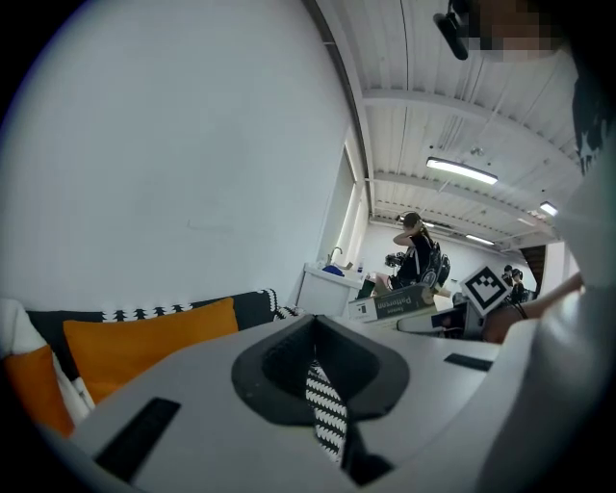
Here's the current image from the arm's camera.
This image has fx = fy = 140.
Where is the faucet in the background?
The faucet is at the sink on the white counter beside the wall.
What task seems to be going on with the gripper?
The gripper seems to be handling a piece of black and white patterned fabric.
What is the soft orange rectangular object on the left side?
It is an orange cushion.
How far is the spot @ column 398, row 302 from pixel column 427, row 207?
Measured in 3D, the distance from the spot @ column 398, row 302 to pixel column 427, row 207 is 4.69 meters.
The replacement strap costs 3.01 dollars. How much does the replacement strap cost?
3.01 dollars
